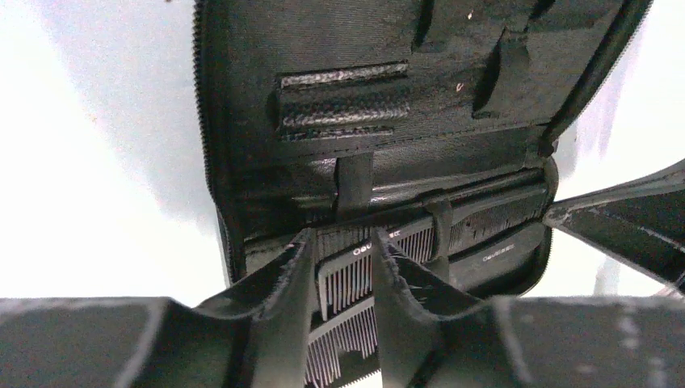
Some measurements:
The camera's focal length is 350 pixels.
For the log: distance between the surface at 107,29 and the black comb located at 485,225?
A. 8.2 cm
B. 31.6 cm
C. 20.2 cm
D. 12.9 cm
C

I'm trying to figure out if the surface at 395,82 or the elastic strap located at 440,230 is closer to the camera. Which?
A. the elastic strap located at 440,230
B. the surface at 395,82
B

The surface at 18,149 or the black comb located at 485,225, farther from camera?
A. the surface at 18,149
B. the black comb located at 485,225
B

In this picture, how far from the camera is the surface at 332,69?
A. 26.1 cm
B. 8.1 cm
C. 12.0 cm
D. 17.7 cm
C

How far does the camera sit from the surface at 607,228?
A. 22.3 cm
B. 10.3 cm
A

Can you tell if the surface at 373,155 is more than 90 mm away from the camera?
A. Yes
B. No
A

